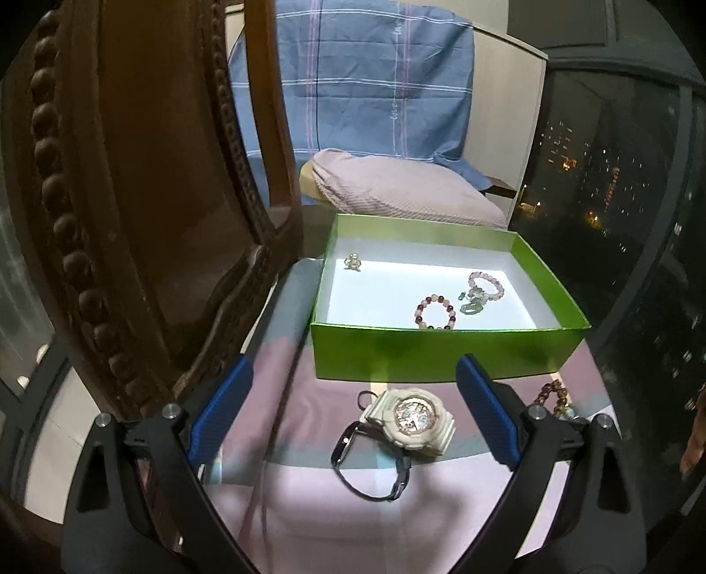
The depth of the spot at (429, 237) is 36.2 cm.
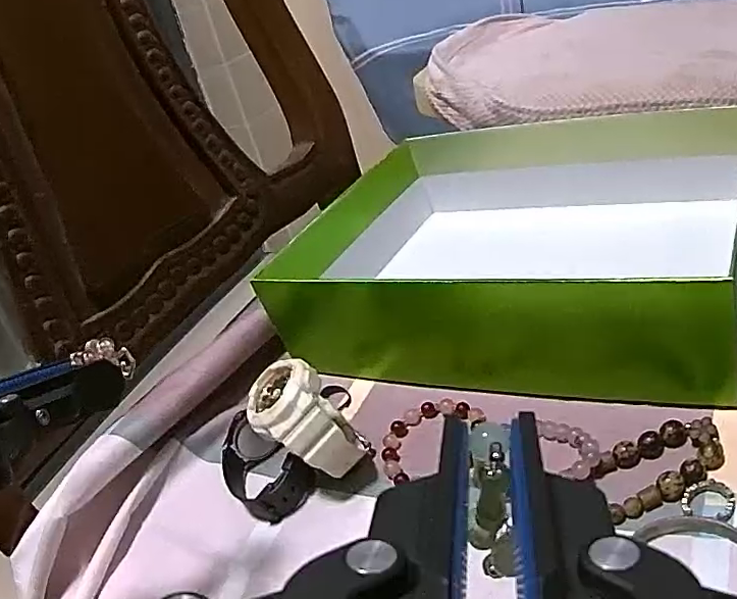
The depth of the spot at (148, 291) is 37.8 cm.
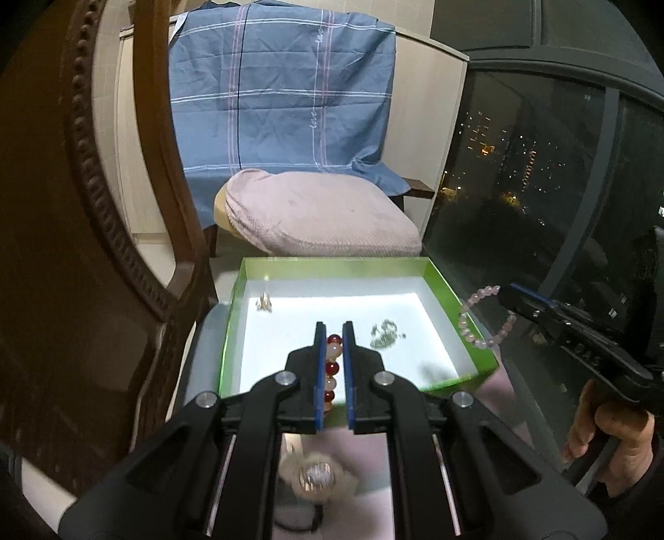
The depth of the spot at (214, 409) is 6.2 cm.
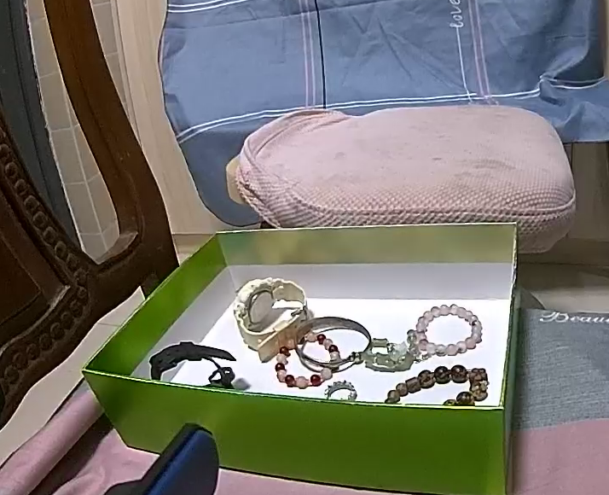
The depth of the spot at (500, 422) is 22.0 cm.
